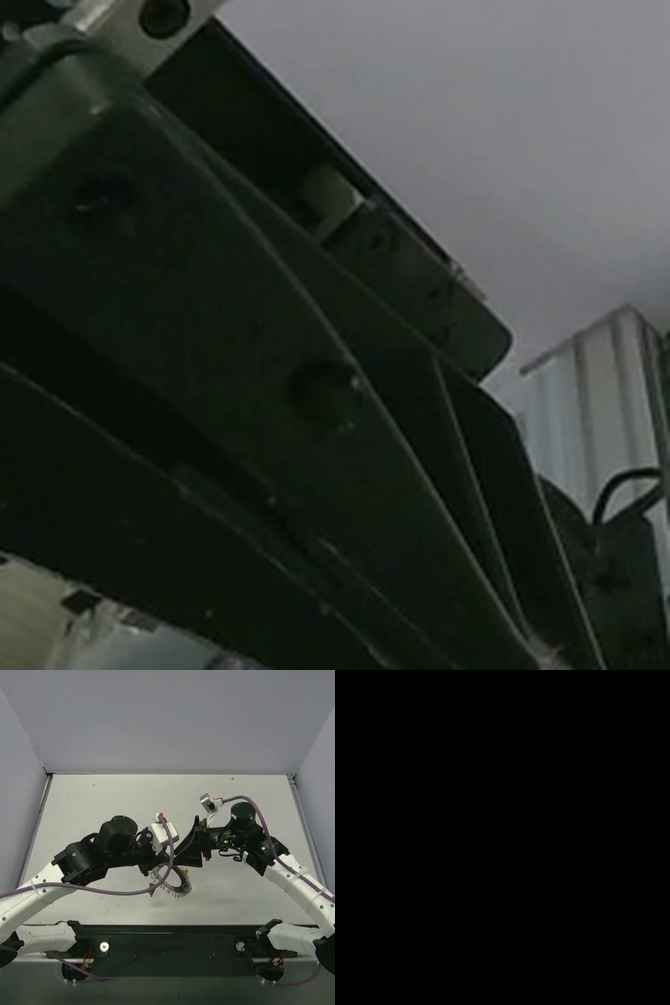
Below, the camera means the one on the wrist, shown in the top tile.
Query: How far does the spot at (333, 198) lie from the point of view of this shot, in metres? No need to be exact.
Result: Somewhere near 0.17 metres.
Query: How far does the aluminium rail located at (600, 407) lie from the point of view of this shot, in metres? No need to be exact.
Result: Somewhere near 0.72 metres.
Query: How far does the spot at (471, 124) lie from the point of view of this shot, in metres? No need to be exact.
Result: Somewhere near 0.71 metres.
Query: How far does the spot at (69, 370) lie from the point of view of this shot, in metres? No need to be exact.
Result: Somewhere near 0.14 metres.
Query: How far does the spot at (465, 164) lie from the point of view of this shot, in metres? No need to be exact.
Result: Somewhere near 0.72 metres.
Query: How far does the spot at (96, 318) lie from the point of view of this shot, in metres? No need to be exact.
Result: Somewhere near 0.13 metres.
